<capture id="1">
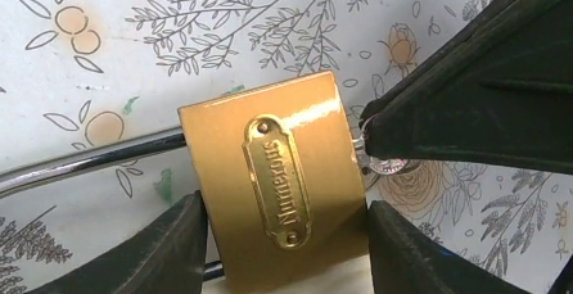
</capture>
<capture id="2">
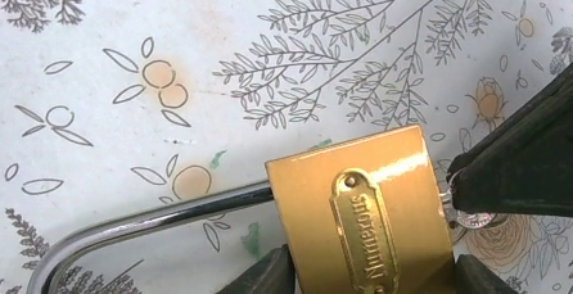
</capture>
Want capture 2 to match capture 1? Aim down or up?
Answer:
down
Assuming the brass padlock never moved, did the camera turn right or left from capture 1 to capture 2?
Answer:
left
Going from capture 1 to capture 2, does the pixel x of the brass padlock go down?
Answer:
no
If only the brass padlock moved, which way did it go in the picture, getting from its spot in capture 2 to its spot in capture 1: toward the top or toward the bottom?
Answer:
toward the top
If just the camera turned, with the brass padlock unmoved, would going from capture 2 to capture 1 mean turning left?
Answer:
no
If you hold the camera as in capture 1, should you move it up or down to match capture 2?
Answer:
up
